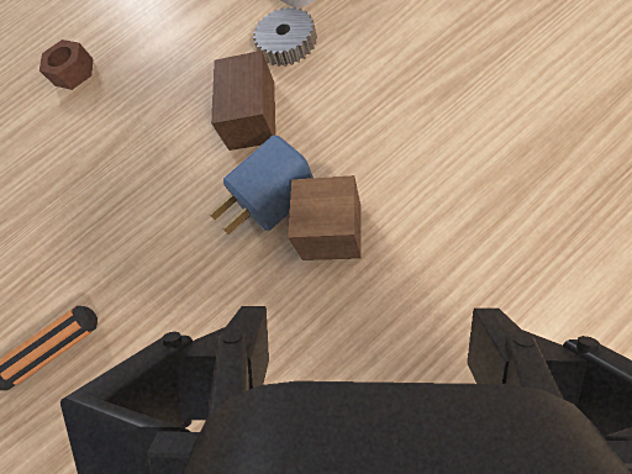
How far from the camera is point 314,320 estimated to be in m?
0.234

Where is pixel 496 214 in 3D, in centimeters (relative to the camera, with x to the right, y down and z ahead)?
(9.8, -1.2, 23.8)

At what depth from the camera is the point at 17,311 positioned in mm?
273

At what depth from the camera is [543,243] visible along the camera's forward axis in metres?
0.227

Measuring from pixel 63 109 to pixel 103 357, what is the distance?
20.2 cm

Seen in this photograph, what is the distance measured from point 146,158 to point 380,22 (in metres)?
0.189

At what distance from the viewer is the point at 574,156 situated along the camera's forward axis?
0.796 feet

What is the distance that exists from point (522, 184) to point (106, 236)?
0.829ft

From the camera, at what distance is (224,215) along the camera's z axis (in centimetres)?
27.2

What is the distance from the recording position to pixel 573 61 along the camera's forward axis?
0.267 m

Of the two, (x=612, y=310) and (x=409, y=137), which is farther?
(x=409, y=137)

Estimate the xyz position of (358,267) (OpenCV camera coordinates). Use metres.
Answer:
(0.023, 0.017, 0.241)

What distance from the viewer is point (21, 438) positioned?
0.240 m

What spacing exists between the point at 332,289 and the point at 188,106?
174 millimetres

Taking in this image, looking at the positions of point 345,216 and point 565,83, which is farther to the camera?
point 565,83

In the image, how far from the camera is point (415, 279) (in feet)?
0.763

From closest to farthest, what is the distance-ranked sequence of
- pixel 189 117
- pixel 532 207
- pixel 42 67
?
1. pixel 532 207
2. pixel 189 117
3. pixel 42 67
